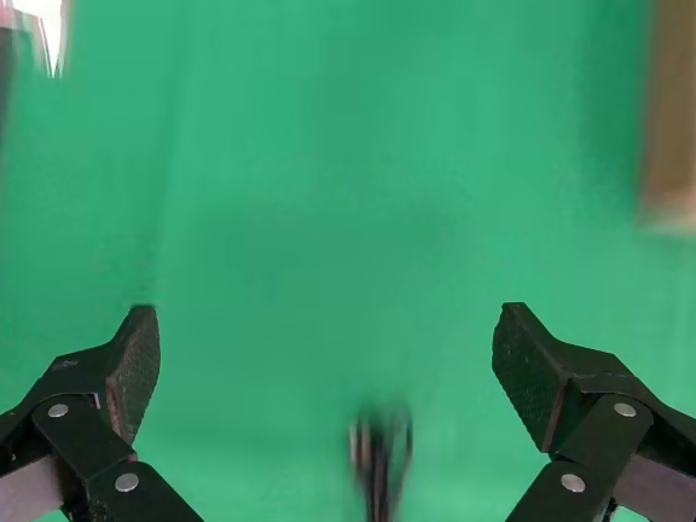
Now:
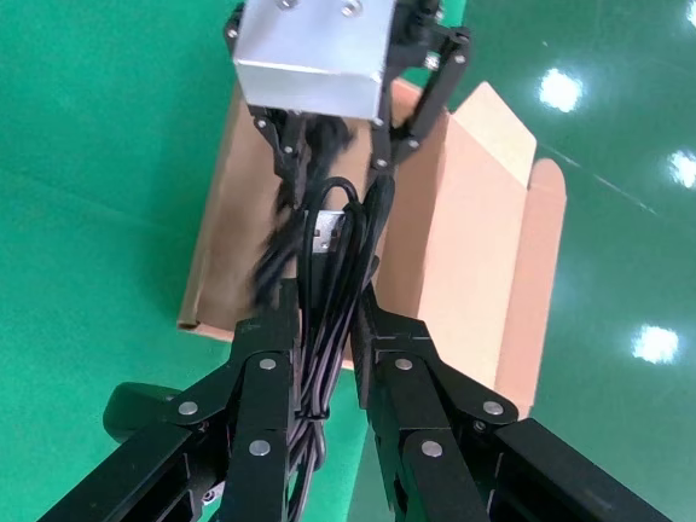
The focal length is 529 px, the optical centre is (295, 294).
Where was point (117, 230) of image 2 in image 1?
[553, 79]
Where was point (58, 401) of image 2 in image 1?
[526, 279]
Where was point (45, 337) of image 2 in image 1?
[503, 210]
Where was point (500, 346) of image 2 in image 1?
out of view
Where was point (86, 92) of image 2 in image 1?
out of view
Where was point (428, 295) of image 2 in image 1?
out of view
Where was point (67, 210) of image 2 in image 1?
[500, 67]
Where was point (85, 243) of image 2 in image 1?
[523, 100]
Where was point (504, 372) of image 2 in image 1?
out of view
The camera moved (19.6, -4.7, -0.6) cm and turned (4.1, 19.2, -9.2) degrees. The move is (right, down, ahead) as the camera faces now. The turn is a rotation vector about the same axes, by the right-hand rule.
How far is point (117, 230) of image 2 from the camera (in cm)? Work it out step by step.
Match in image 1: (553, 79)
Lens distortion: small
With the camera's turn undone = (553, 79) rotated by (-4.1, -19.2, 9.2) degrees = (379, 166)
Parallax in x = 379 − 117 = 262 px
Pixels from centre = 379 − 295 = 84 px
Depth = (focal length × move right − pixels from centre × move ahead) / parallax = (529 × 19.6 − 84 × (-0.6)) / 262 = (10368.4 − (-50.4)) / 262 = 10418.8 / 262 = 39.8 cm
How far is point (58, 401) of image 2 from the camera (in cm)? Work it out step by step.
Match in image 1: (526, 279)
Lens distortion: small
With the camera's turn undone = (526, 279) rotated by (-4.1, -19.2, 9.2) degrees = (333, 337)
Parallax in x = 333 − 58 = 275 px
Pixels from centre = 333 − 295 = 38 px
Depth = (focal length × move right − pixels from centre × move ahead) / parallax = (529 × 19.6 − 38 × (-0.6)) / 275 = (10368.4 − (-22.8)) / 275 = 10391.2 / 275 = 37.8 cm
